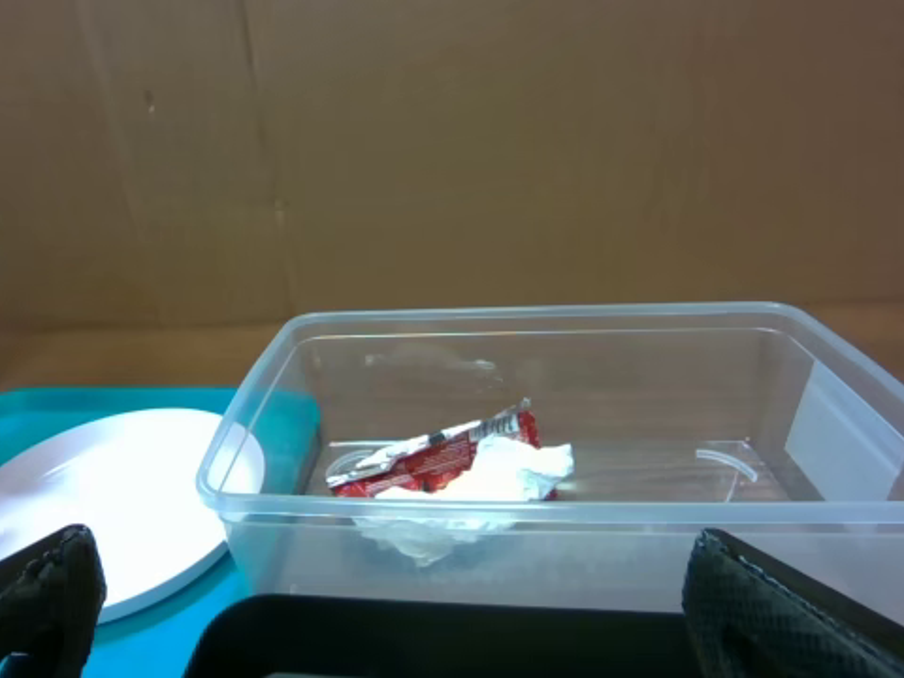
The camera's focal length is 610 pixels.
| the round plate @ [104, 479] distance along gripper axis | 26.0 centimetres. |
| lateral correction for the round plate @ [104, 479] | Left. |
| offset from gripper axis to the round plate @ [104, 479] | Left 19.5 centimetres, down 18.7 centimetres. |
